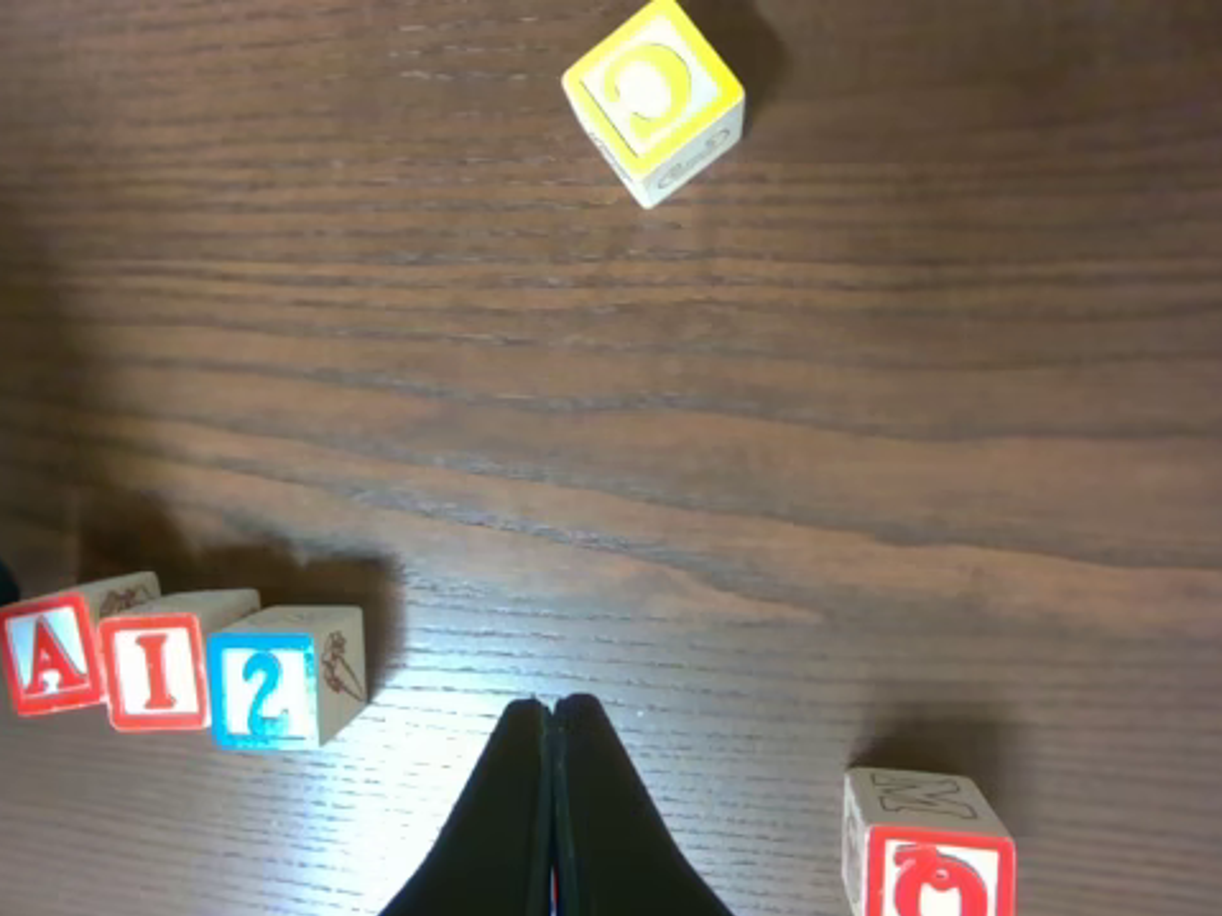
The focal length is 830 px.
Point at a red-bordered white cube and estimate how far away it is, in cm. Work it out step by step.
Position in the image: (47, 623)
Edges: (71, 587), (98, 701)
Apparent size = √((98 − 71)² + (701 − 587)²) = 117 px
Actual size ≈ 3.1 cm
Depth = focal length × actual size / apparent size = 830 × 3.1 / 117 = 22.0 cm
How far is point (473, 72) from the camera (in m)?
0.218
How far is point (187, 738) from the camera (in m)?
0.247
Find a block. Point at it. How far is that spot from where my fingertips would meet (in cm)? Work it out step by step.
Where the fingertips would meet: pixel (539, 760), depth ≈ 9.5 cm
Block: pixel (654, 90), depth ≈ 17.9 cm
Forward = object depth − fingertip depth = 17.9 − 9.5 = 8.4 cm
Right of the fingertips ≈ 2.5 cm
Down from the fingertips ≈ -11.4 cm
Total distance = √(forward² + right² + down²) = √(8.4² + 2.5² + (-11.4)²) = 14.4 cm
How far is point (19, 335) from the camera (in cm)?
25.1
